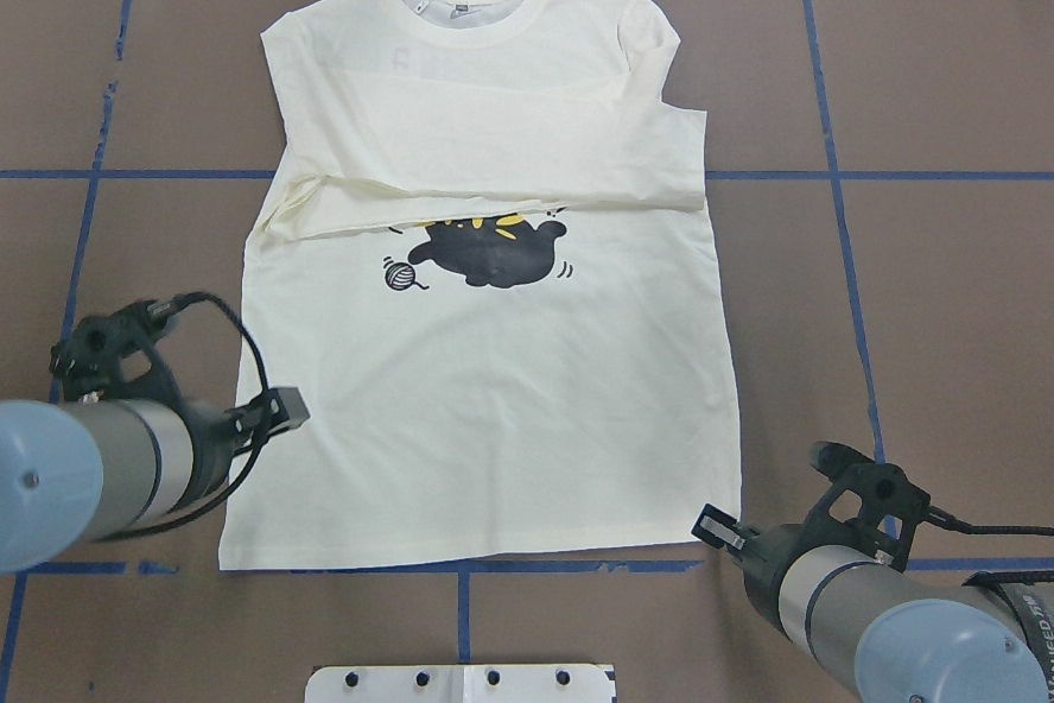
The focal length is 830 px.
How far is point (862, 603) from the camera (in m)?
0.465
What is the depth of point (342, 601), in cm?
74.8
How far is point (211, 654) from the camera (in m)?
0.731
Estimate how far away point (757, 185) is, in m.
0.899
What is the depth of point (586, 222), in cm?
87.7
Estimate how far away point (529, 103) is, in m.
0.930
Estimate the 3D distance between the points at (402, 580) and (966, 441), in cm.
55.5
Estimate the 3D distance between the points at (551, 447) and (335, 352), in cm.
23.2
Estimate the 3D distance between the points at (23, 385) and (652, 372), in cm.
62.2
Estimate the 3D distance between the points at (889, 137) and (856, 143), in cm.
4.0
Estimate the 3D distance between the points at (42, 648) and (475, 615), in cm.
38.3
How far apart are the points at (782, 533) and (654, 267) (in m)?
0.331
